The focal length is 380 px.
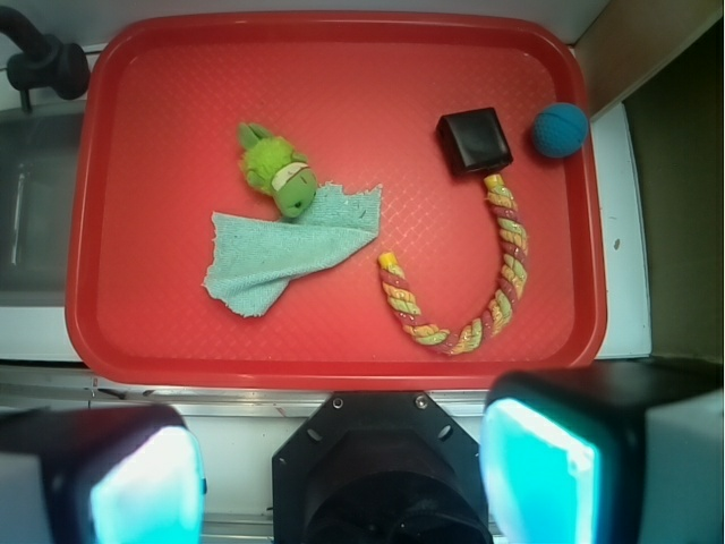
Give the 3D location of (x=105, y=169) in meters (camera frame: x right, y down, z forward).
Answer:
(-0.200, -0.091, 0.302)

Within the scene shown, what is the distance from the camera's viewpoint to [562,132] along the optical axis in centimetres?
28.2

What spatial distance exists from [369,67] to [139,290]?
0.881 feet

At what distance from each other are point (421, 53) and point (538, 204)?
0.544 feet

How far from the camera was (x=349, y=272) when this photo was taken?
0.980 ft

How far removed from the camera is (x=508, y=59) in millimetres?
320

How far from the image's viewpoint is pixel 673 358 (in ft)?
0.91

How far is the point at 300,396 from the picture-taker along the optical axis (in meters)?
0.29

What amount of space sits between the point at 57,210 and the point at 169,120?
0.12m

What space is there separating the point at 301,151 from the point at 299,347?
6.29 inches

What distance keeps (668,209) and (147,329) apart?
0.43m

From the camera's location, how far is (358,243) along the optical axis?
295 millimetres

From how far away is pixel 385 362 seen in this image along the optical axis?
29.1cm

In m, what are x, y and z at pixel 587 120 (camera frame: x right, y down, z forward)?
(0.194, -0.125, 0.284)

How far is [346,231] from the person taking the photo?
0.29 metres

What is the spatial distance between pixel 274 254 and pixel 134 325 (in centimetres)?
12.6

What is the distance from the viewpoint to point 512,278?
0.29m

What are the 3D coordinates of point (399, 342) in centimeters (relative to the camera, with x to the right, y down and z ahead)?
(4.3, 5.1, 29.3)
